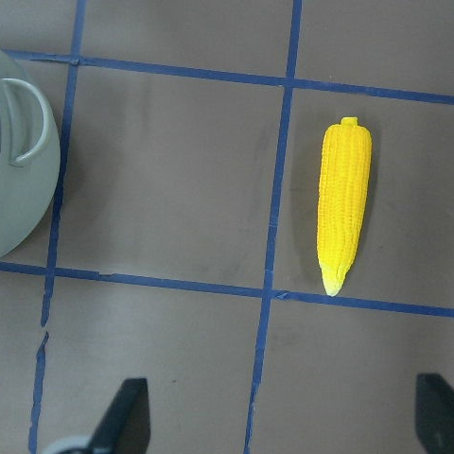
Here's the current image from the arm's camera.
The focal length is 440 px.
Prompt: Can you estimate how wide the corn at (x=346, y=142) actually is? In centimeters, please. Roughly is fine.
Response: Probably around 5 centimetres.

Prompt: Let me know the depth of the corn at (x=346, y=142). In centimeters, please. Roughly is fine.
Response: Its depth is about 45 centimetres.

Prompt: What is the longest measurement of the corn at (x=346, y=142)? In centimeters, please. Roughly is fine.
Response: It measures roughly 19 centimetres.

